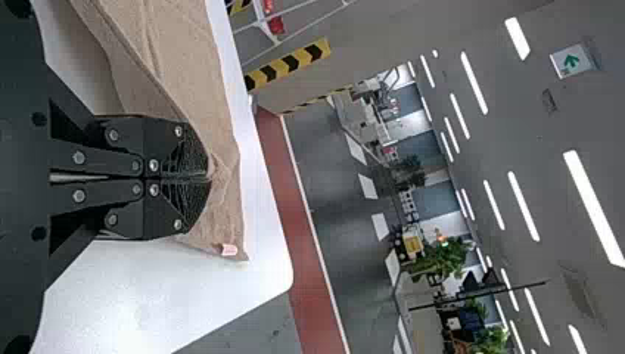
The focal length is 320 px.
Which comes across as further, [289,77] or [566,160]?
[566,160]

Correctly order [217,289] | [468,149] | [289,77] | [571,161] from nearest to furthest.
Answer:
1. [217,289]
2. [289,77]
3. [571,161]
4. [468,149]

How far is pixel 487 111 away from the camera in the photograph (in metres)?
5.887

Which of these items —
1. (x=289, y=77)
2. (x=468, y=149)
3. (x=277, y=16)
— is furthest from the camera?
(x=468, y=149)

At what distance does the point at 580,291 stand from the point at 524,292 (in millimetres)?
3725

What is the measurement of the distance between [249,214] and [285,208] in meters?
2.199

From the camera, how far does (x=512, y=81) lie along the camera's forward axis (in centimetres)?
432.9

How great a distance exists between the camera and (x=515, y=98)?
4407 millimetres

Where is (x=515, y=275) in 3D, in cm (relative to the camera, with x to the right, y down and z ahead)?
(507.7, 255.1, 814.6)

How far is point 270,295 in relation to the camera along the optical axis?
1.584ft

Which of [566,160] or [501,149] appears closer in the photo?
[566,160]

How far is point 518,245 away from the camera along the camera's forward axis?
693.1cm

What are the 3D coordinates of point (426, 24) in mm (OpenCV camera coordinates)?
(807, -1117, 2347)

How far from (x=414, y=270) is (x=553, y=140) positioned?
5285 millimetres

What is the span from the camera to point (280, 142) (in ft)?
10.172

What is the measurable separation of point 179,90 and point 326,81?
8.217ft

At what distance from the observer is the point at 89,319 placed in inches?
9.73

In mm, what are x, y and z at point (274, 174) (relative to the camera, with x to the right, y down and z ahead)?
(-358, -8, 2711)

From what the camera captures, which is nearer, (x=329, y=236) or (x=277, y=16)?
(x=277, y=16)

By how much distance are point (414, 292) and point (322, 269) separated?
6.353 m

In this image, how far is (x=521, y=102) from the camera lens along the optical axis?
4.271 meters

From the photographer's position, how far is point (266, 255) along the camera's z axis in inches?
20.04

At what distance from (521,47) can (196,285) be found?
4.436 m
